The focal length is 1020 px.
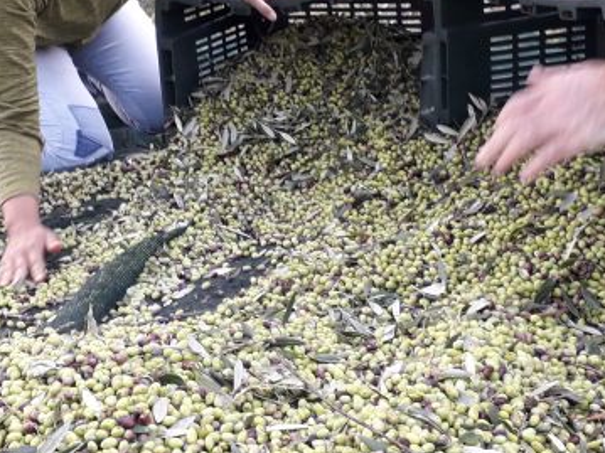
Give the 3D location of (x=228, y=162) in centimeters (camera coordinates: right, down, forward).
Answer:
(-25, -22, 338)

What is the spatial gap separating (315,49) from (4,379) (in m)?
1.90

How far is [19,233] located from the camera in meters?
2.83

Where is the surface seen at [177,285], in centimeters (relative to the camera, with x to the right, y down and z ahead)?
(-33, 15, 271)

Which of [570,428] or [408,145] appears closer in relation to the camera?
[570,428]

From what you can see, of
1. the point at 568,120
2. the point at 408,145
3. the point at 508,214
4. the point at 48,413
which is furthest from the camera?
the point at 408,145

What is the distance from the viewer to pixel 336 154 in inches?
125

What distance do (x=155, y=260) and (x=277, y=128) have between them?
75 centimetres

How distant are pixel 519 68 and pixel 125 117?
175 cm

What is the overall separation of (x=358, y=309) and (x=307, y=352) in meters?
0.28

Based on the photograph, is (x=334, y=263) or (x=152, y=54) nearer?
(x=334, y=263)

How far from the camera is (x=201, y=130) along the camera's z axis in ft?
11.7

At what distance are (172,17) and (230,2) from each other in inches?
14.5

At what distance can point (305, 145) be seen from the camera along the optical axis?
10.8 ft

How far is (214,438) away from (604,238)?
1.09 meters

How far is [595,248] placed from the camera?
235 centimetres

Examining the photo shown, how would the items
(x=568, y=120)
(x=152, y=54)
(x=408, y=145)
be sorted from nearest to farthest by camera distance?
1. (x=568, y=120)
2. (x=408, y=145)
3. (x=152, y=54)

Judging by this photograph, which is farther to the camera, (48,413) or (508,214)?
(508,214)

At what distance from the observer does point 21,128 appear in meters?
2.97

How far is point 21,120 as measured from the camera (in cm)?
296

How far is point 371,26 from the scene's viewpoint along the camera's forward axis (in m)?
3.43

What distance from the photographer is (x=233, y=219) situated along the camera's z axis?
303 cm

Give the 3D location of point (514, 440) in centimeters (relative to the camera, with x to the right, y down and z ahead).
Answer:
(37, 36, 180)
